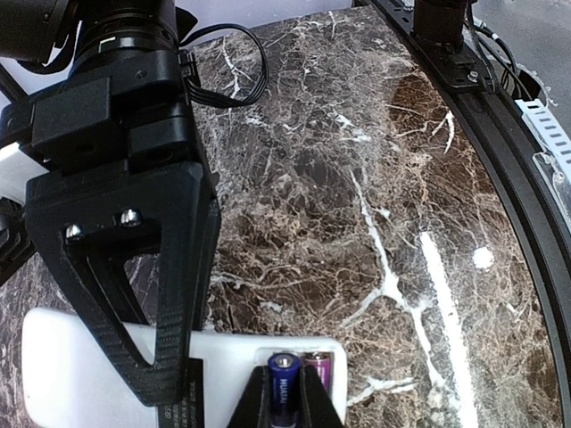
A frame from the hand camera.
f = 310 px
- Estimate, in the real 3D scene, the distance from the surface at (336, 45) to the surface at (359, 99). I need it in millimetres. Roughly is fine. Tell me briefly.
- Around 113 mm, point to point.
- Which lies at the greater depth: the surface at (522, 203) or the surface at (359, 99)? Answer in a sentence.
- It would be the surface at (359, 99).
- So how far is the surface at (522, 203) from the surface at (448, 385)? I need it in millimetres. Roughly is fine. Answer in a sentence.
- I get 157 mm.
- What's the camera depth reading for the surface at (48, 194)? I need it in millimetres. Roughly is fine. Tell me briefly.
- Estimated at 81 mm.
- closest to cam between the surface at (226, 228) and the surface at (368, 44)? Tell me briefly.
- The surface at (226, 228), it seems.
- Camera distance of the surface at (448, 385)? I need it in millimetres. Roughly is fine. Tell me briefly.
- Roughly 156 mm from the viewpoint.
